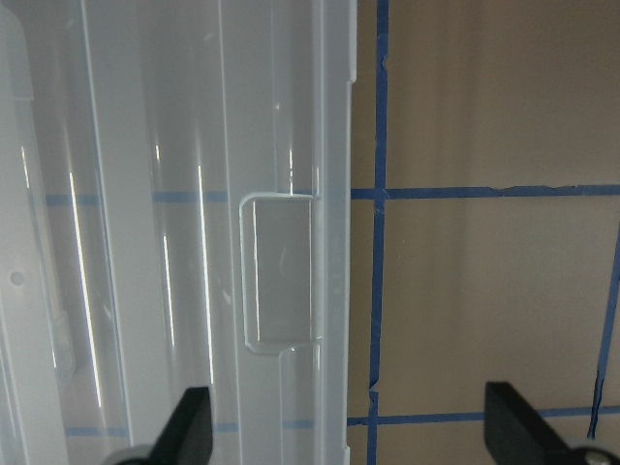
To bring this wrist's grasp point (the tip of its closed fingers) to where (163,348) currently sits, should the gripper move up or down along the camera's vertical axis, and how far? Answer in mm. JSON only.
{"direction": "down", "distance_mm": 55}

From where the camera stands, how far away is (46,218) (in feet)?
1.320

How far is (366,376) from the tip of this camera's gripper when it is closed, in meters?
0.315

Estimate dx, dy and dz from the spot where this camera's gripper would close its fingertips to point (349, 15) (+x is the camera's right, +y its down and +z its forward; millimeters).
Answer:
(4, -152, 36)

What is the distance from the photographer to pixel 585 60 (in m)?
0.396

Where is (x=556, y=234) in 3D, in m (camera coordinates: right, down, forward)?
(0.235, 0.002, 0.433)

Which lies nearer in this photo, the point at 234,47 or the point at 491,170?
the point at 234,47

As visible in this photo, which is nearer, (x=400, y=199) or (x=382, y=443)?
(x=400, y=199)

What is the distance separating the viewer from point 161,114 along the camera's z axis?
0.388 meters

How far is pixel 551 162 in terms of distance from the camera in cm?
41.6

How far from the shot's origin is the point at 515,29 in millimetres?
387

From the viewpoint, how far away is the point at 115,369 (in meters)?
0.442

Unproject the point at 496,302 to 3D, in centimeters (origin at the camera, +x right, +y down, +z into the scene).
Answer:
(18.3, 7.0, 44.7)

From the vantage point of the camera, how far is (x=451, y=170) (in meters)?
0.413

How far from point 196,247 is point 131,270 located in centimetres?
6.5

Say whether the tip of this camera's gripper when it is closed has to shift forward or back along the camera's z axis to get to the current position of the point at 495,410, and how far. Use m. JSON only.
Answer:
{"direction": "back", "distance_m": 0.023}

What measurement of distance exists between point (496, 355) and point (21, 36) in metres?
0.522

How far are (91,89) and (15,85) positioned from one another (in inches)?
2.41

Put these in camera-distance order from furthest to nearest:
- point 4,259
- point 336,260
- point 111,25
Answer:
point 4,259, point 111,25, point 336,260

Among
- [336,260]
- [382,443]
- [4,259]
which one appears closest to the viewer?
[336,260]

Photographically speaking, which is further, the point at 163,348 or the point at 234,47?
the point at 163,348

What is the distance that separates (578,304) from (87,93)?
0.501 m

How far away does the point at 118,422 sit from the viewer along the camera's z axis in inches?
17.95

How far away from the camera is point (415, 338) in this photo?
17.77 inches

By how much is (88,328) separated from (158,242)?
111mm

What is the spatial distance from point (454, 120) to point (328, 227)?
241 millimetres

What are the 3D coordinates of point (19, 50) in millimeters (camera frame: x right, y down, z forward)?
(-241, -150, 369)
